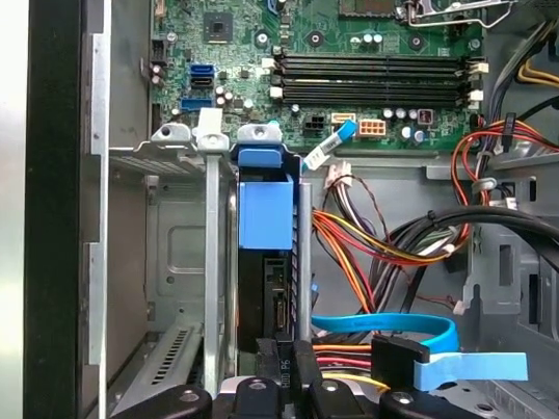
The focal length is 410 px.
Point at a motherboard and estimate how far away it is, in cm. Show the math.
Position in the image: (289, 34)
Endpoints: (151, 48), (481, 48)
Size in the image = 481 - 151 = 330 px
Actual size ≈ 24.2 cm
Distance = focal length * actual size / size in the image = 410 * 24.2 / 330 = 30.1 cm
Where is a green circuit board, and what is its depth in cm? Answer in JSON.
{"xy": [231, 0], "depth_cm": 30.0}
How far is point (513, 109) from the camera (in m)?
0.312
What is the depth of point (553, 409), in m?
0.221
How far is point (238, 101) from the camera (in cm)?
29.7
